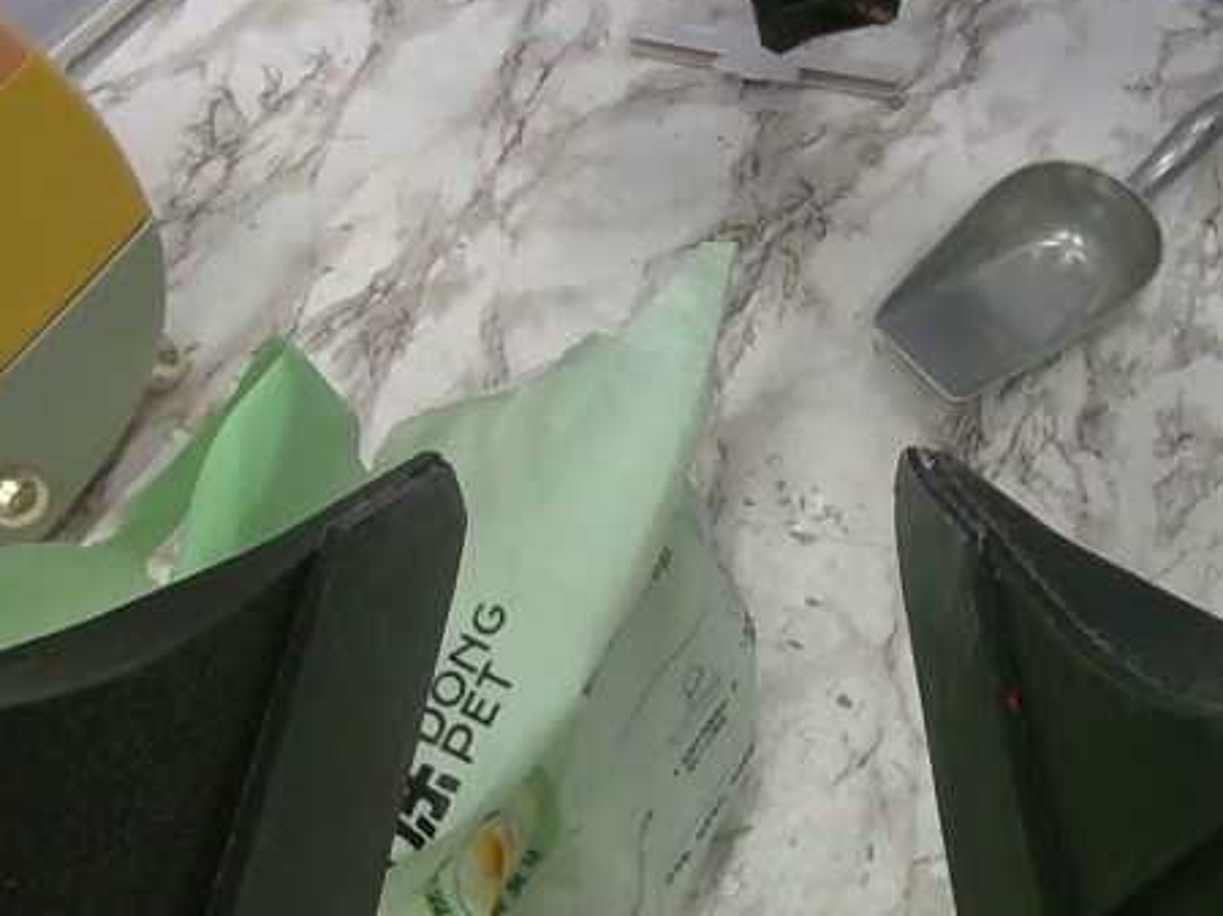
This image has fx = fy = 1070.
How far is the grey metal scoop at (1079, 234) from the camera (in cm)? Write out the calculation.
Actual size ≈ 7.6 cm
Edge pixels: (1030, 167), (1127, 301)
Apparent size = √((1127 - 1030)² + (301 - 167)²) = 165 px
Depth = focal length · actual size / apparent size = 1070 · 7.6 / 165 = 49.3 cm
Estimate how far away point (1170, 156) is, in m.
0.501
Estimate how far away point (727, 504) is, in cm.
44.7
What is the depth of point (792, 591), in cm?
42.8
